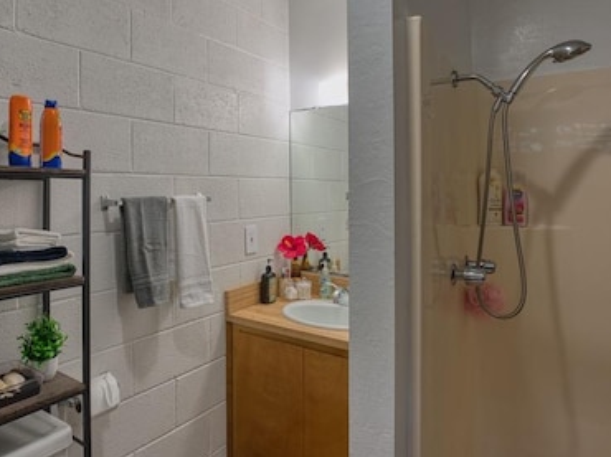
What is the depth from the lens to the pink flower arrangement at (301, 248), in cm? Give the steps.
Opposite edges: (276, 250), (324, 243)
True size across the line of sight ≈ 26.7 cm
Apparent size = √((324 - 276)² + (250 - 243)²) = 49 px
Focal length ≈ 410 px
Distance = focal length · true size / apparent size = 410 · 26.7 / 49 = 223.4 cm
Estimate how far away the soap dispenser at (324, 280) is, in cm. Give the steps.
Opposite edges: (324, 255), (326, 299)
True size across the line of sight ≈ 23.1 cm
Apparent size = √((326 - 324)² + (299 - 255)²) = 44 px
Distance = focal length · true size / apparent size = 410 · 23.1 / 44 = 215.2 cm
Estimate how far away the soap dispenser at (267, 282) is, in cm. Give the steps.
Opposite edges: (268, 259), (268, 304)
True size across the line of sight ≈ 23.4 cm
Apparent size = 304 - 259 = 45 px
Distance = focal length · true size / apparent size = 410 · 23.4 / 45 = 213.2 cm
